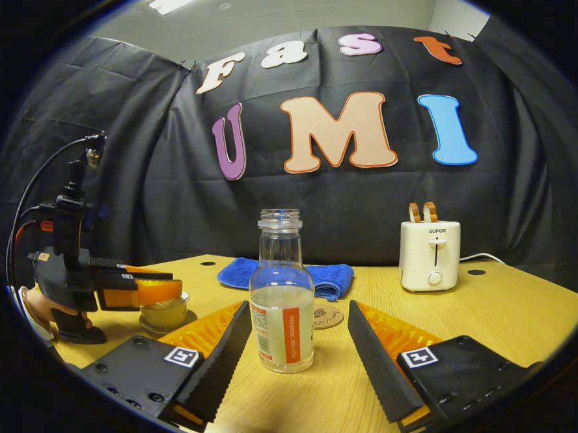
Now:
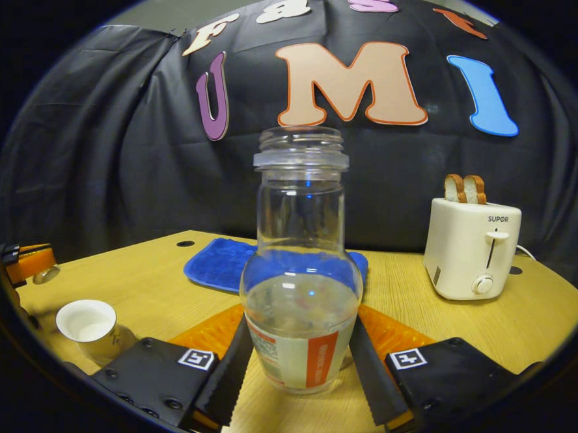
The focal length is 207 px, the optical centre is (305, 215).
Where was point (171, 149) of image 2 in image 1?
[192, 184]
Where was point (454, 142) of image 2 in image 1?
[420, 176]
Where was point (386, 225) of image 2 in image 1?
[368, 244]
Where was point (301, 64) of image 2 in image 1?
[300, 118]
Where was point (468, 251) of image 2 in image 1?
[419, 255]
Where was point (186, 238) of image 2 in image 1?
[207, 260]
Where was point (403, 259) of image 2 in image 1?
[383, 266]
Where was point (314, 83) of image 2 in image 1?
[311, 135]
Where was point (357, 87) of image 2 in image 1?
[343, 138]
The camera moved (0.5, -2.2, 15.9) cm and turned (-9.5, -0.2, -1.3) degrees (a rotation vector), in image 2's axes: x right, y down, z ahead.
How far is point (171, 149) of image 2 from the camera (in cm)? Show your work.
In image 1: (192, 184)
Lens distortion: too large to triangulate
Estimated depth ≈ 62.9 cm
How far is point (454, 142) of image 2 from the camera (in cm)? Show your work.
In image 1: (420, 176)
Lens distortion: too large to triangulate
Estimated depth ≈ 36.7 cm
